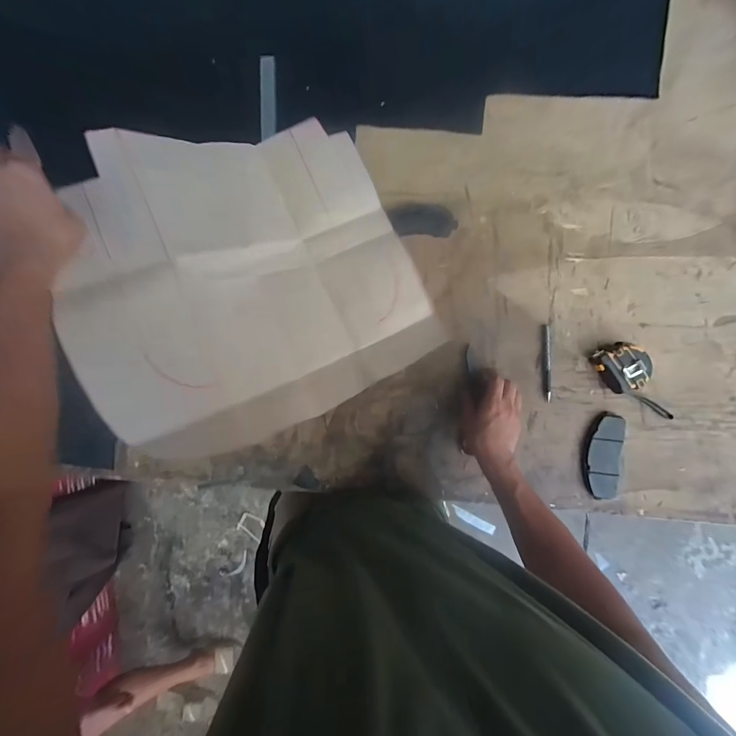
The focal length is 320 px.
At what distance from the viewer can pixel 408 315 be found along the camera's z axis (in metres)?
0.56

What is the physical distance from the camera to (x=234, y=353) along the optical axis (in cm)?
52.5

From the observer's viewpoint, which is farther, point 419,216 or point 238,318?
point 419,216

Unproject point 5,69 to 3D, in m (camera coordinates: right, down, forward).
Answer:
(-0.950, -0.780, 0.839)

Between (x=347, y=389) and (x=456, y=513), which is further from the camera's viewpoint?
(x=456, y=513)

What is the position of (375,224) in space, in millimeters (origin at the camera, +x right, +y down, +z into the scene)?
(14, -259, 577)

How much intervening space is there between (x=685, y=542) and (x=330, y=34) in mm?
2112

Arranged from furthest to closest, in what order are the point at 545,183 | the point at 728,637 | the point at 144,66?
the point at 728,637
the point at 144,66
the point at 545,183

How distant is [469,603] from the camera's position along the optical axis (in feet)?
0.80

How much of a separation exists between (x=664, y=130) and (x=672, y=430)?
0.52m

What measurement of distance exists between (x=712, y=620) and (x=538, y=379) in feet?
5.67

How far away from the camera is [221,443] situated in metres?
0.43

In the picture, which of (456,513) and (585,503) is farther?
(456,513)

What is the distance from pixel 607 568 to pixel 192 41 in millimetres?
2608

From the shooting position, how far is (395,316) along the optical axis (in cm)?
56.0

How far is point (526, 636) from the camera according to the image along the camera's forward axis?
21.7 centimetres

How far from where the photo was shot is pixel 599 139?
0.56 meters

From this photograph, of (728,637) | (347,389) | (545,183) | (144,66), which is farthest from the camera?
(728,637)

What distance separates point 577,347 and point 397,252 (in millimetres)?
363

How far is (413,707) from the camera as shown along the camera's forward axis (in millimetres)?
169

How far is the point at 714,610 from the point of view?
1348 millimetres

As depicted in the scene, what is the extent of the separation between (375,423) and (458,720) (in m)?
0.44

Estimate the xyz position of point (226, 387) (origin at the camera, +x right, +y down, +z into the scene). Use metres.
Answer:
(-0.223, 0.031, 0.506)
